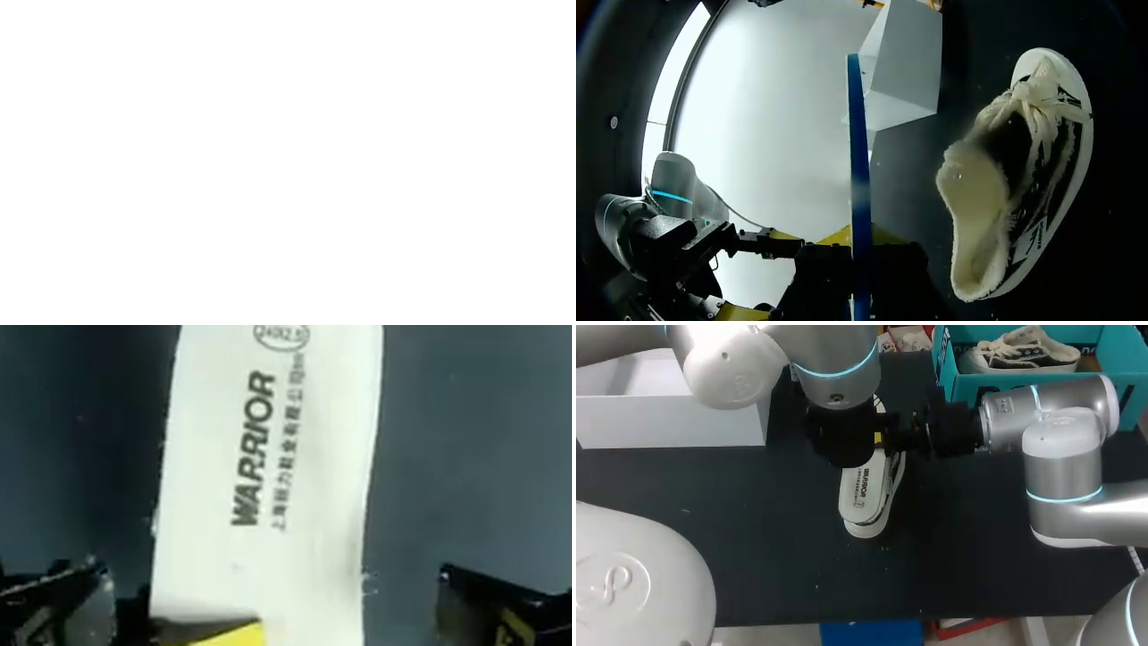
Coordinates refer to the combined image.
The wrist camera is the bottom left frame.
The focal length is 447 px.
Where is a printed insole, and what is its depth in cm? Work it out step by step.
Location: (271, 471)
Opposite edges: (155, 516), (364, 529)
Apparent size = √((364 − 155)² + (529 − 516)²) = 209 px
Physical size ≈ 6.9 cm
Distance = focal length × physical size ÷ apparent size = 447 × 6.9 ÷ 209 = 14.8 cm
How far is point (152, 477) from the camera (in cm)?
32.5
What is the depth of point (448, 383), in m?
0.285
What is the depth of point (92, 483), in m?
0.333
